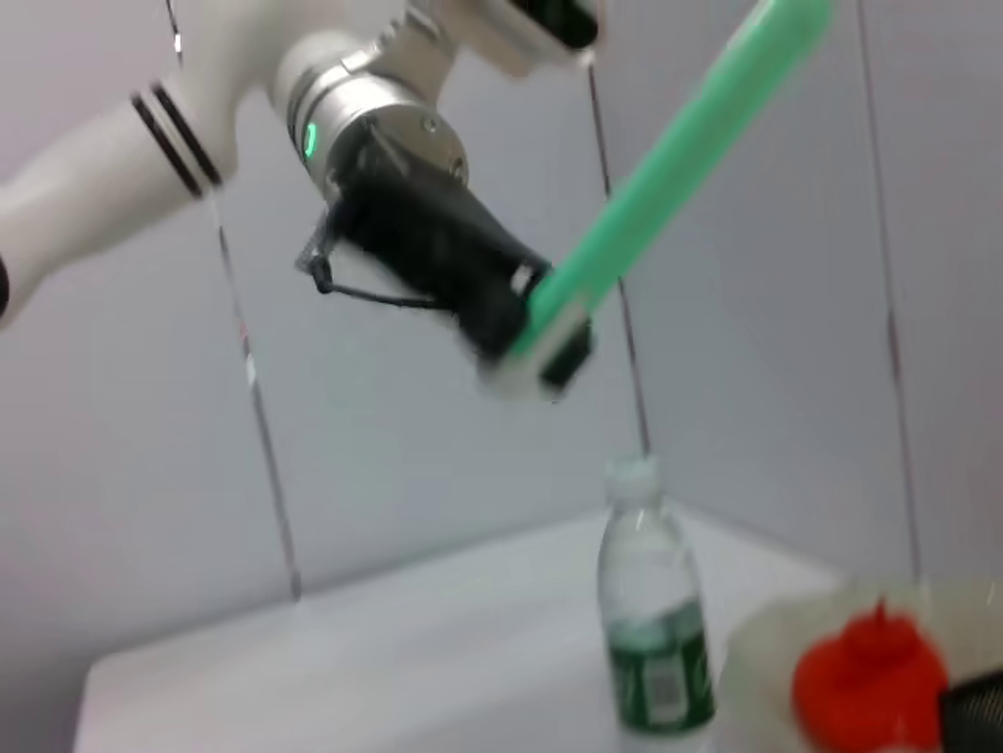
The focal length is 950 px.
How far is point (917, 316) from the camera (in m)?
0.653
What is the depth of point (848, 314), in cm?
71.9
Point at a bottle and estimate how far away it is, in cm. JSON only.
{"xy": [649, 587], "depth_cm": 53.6}
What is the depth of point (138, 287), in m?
0.893
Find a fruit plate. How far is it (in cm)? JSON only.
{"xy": [959, 618], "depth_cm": 60.0}
